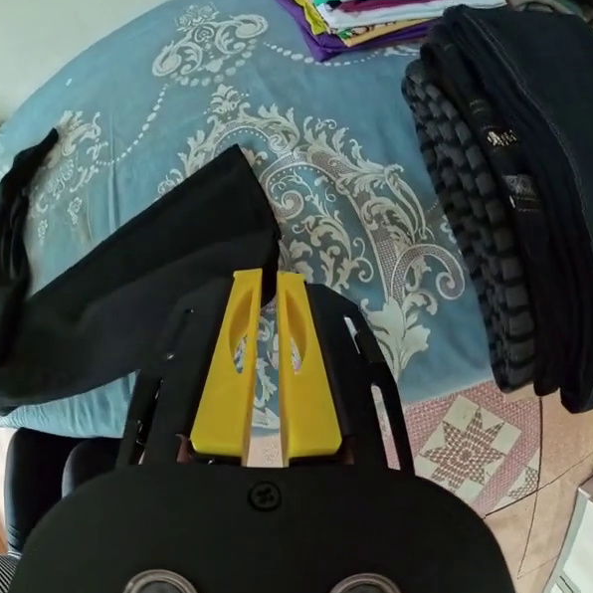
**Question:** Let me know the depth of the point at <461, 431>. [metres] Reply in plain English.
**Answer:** The z-distance from the camera to the point at <461, 431> is 0.687 metres.

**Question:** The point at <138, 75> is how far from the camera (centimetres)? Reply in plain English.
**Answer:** In this image, the depth of the point at <138, 75> is roughly 35.9 centimetres.

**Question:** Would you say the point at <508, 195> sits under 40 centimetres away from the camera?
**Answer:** yes

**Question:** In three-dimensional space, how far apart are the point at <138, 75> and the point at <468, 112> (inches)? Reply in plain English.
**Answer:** Going straight from the point at <138, 75> to the point at <468, 112> covers 21.1 inches.

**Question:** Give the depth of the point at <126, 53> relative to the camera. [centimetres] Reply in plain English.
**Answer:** Looking through the camera, the point at <126, 53> is about 37.2 centimetres away.

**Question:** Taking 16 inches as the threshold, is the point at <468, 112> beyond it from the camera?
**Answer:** no

